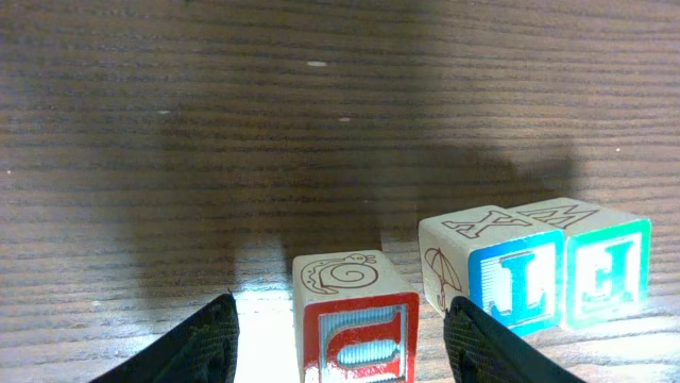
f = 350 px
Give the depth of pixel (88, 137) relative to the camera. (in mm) 90
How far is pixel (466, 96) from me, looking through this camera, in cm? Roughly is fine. 11
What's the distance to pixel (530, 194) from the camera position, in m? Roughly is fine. 0.12
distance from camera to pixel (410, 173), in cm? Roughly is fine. 11
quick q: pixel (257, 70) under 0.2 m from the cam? yes
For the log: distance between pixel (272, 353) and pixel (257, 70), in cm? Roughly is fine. 9
